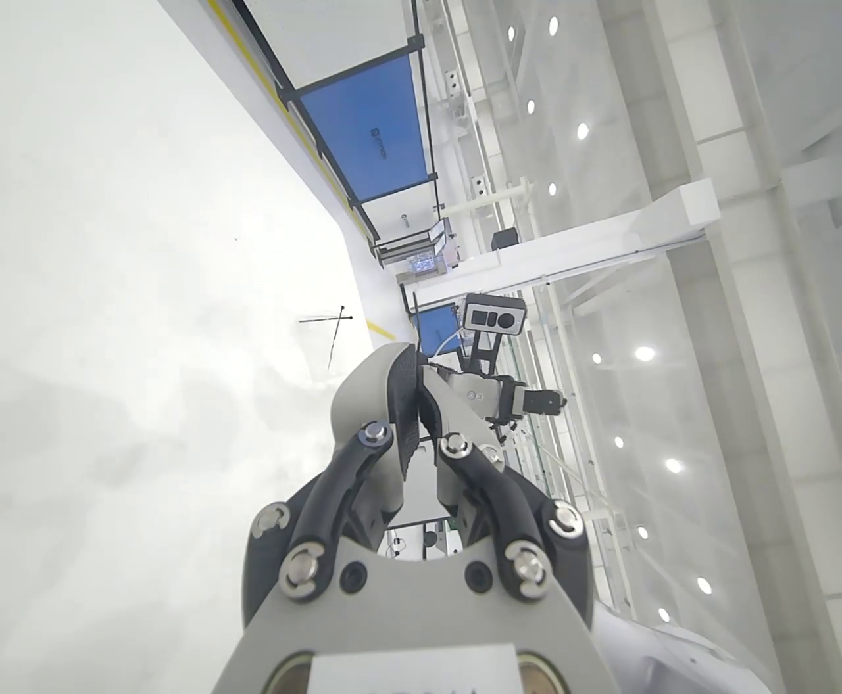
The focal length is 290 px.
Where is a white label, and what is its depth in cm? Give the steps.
Location: (466, 668)
Endpoints: (311, 669), (518, 669)
Size in the image = 518 − 311 = 207 px
True size ≈ 3.5 cm
Depth = focal length × true size / size in the image = 290 × 3.5 / 207 = 4.9 cm
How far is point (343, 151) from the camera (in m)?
2.634
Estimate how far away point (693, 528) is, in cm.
352.2
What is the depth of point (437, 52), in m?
4.400
